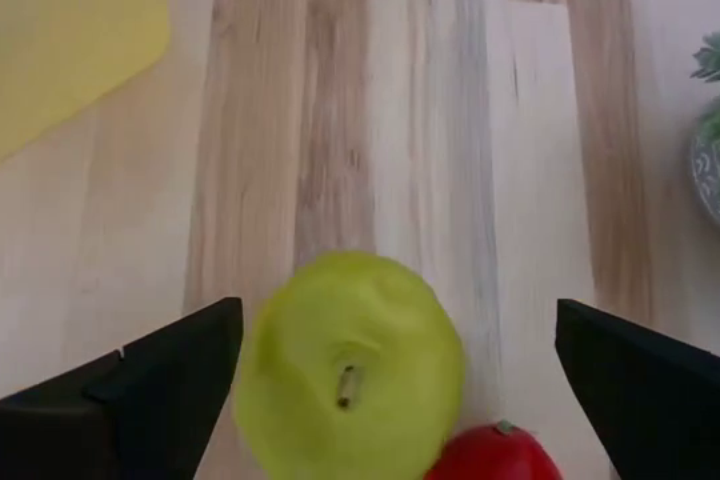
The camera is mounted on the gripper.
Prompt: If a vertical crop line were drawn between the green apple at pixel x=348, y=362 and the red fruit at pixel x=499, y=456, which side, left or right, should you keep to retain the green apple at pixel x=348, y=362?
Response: left

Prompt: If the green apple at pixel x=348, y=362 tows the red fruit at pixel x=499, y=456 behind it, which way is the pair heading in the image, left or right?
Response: left

